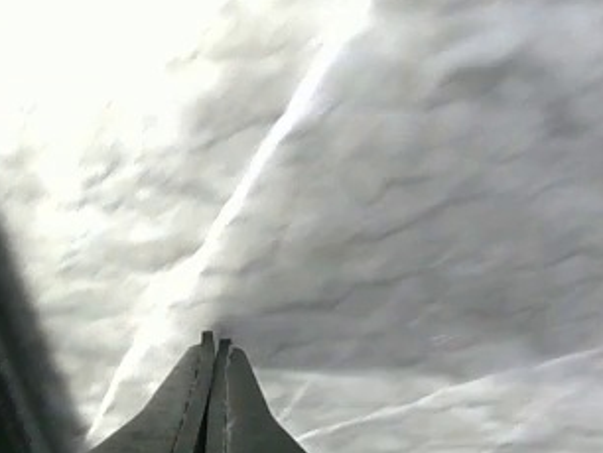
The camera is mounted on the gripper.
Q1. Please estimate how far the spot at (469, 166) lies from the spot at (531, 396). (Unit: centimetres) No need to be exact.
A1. around 5 centimetres

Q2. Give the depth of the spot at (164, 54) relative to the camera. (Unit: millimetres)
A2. around 120 millimetres

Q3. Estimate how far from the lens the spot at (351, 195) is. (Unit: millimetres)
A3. around 132 millimetres

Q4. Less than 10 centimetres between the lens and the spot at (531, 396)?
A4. nope

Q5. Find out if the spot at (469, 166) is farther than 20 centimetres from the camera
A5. nope

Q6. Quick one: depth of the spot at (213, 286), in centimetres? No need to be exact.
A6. around 14 centimetres

